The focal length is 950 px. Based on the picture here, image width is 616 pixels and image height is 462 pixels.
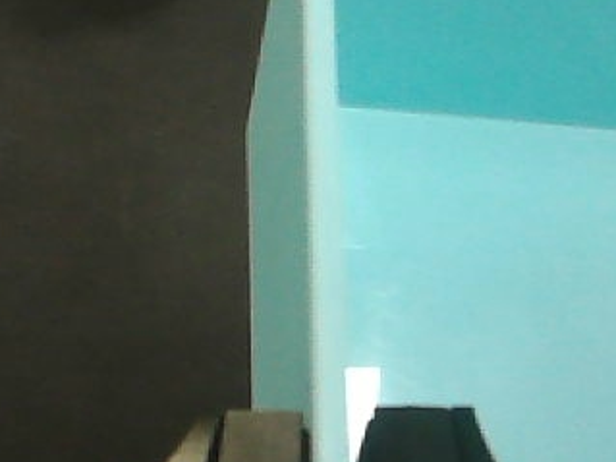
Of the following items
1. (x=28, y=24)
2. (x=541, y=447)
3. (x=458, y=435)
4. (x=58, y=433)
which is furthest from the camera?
(x=28, y=24)

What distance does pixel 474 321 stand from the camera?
0.223m

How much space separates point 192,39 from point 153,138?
10.2 cm

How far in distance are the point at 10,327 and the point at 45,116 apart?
19.6 cm

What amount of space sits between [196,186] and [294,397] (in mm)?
559

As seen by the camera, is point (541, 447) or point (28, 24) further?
point (28, 24)

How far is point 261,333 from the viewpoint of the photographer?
195 millimetres

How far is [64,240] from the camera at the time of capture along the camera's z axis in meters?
0.620

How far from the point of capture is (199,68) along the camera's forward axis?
0.748 metres

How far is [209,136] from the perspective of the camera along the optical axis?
0.711 metres

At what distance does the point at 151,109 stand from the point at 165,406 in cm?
25.9

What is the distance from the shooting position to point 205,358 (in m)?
0.572

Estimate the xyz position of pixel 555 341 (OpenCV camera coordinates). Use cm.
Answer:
(5.8, 2.6, 22.5)

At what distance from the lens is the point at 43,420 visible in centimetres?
52.4

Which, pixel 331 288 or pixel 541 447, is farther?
pixel 541 447

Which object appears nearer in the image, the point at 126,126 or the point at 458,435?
the point at 458,435

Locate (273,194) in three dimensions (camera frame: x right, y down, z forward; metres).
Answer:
(-0.006, -0.007, 0.173)

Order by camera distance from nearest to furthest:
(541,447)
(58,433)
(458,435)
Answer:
(458,435) → (541,447) → (58,433)

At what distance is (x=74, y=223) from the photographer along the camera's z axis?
0.634 m

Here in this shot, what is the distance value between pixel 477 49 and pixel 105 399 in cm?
37.1

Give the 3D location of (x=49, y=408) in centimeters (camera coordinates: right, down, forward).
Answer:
(-14.2, 9.8, 53.1)

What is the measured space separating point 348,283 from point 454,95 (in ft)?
0.200

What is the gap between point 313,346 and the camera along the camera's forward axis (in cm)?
11.1
